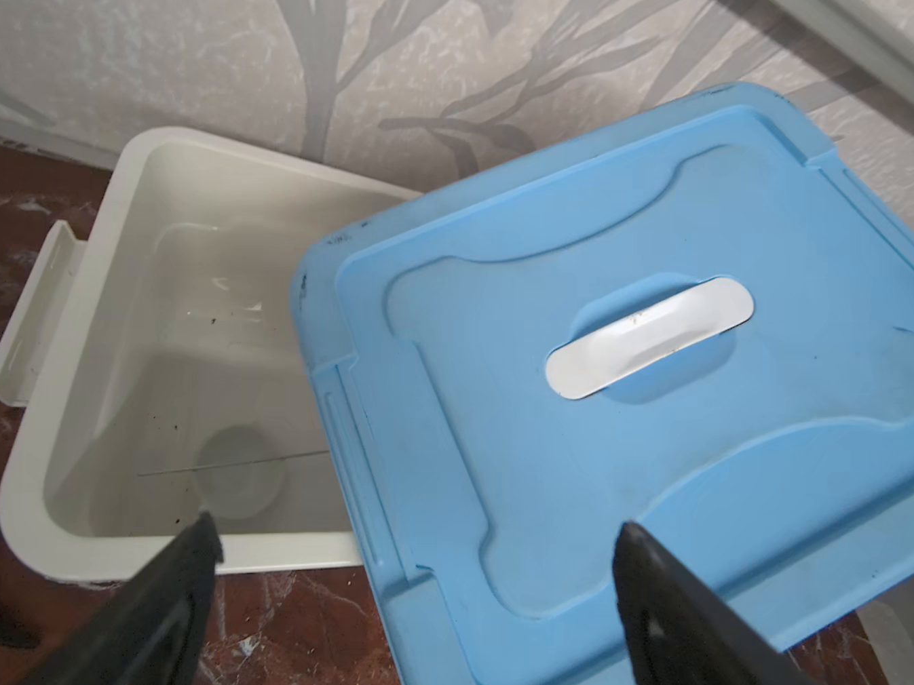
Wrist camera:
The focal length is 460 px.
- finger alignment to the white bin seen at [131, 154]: 16.4cm to the left, 3.4cm up
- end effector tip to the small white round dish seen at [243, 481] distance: 29.8cm
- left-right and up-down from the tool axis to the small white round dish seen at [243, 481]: 12.6cm to the left, 19.0cm down
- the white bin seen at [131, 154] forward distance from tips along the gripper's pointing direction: 21.7cm
